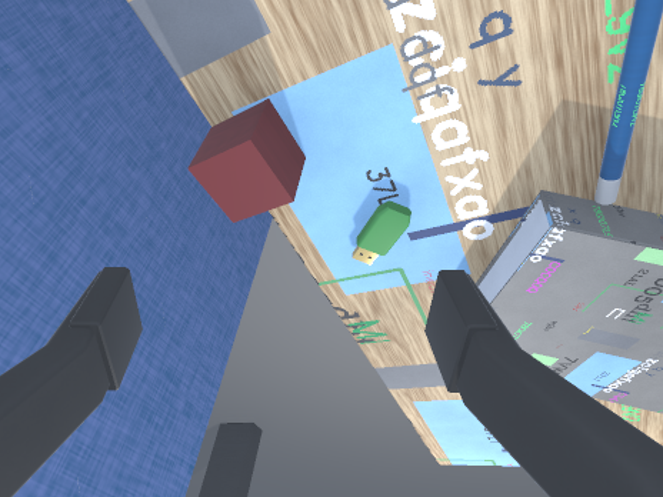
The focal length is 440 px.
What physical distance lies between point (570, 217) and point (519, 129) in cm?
4.6

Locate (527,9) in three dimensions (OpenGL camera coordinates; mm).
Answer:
(68, 84, -162)

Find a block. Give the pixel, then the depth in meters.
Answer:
[249, 163], 0.180 meters

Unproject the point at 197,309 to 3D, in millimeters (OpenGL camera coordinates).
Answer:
(-213, -96, -673)

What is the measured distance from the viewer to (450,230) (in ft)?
0.787

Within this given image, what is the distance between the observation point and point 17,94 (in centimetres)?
46.3

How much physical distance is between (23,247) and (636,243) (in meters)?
0.513

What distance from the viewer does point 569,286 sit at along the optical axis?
0.224m

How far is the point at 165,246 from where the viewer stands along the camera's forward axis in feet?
2.078

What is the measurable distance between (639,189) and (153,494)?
0.583 m

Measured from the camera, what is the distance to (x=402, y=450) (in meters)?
2.058

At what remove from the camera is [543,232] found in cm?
20.9

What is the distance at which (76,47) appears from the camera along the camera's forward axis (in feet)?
1.816

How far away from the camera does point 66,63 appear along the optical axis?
0.534 metres

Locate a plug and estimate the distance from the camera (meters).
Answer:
(382, 232), 0.234 meters

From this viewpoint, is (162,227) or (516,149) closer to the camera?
(516,149)

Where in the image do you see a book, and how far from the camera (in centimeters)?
(627,304), 22.9 centimeters

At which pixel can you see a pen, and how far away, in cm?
(629, 92), 17.2 cm

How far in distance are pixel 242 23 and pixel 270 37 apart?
0.013 meters
